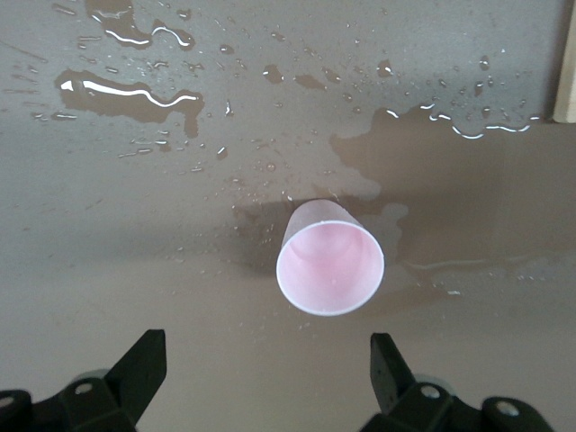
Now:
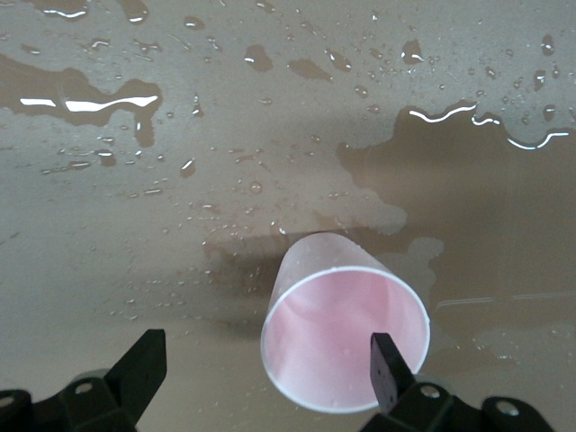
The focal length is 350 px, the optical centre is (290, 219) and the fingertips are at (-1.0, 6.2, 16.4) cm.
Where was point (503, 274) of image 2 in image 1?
[453, 231]
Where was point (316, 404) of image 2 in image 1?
[311, 309]
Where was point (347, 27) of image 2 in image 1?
[337, 51]
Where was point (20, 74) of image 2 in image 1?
[104, 87]
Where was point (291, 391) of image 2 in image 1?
[294, 300]
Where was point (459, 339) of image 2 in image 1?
[419, 279]
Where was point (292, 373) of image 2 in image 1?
[295, 291]
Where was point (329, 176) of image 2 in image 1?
[324, 159]
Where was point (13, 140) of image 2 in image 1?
[98, 134]
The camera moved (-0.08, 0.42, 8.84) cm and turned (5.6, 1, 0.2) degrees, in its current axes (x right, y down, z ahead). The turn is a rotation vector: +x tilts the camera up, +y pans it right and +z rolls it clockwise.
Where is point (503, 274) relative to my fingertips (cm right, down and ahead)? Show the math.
Same point in image 1: (453, 231)
Lens distortion: small
With the camera's turn undone = (453, 231) rotated by (-5.6, -1, -0.2) degrees = (447, 265)
Disparity in x = 447 - 503 = -56 px
Pixels from centre = 447 - 290 = 157 px
Depth = (focal length · move right - pixels from centre · move ahead) / disparity = (350 · (-0.08) - 157 · 8.84) / (-56) = (-28 - 1387.88) / (-56) = -1415.88 / (-56) = 25.3 cm
Right of the camera = (x - centre x) · depth / focal length = (503 - 290) · 25.3 / 350 = 15.4 cm
Down from the camera = (y - centre y) · depth / focal length = (274 - 219) · 25.3 / 350 = 4.0 cm
From the fingertips = (right, down, depth) - fingertips = (15.4, 4.0, 25.3) - (-1.0, 6.2, 16.4) = (16.4, -2.2, 8.9) cm
If I closed now, would that point be between the fingertips? no
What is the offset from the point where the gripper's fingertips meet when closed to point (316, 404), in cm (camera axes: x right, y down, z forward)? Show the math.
Same point in image 1: (311, 309)
Lens distortion: small
With the camera's turn undone = (311, 309) rotated by (-5.6, -1, -0.2) degrees = (306, 346)
Disparity in y = 346 - 404 = -58 px
Pixels from centre = 346 - 219 = 127 px
Depth = (focal length · move down - pixels from centre · move ahead) / disparity = (350 · 0.42 - 127 · 8.84) / (-58) = (147 - 1122.68) / (-58) = -975.68 / (-58) = 16.8 cm
Right of the camera = (x - centre x) · depth / focal length = (316 - 290) · 16.8 / 350 = 1.2 cm
Down from the camera = (y - centre y) · depth / focal length = (404 - 219) · 16.8 / 350 = 8.9 cm
From the fingertips = (right, down, depth) - fingertips = (1.2, 8.9, 16.8) - (-1.0, 6.2, 16.4) = (2.2, 2.7, 0.4) cm
If I closed now, would that point be between the fingertips? no
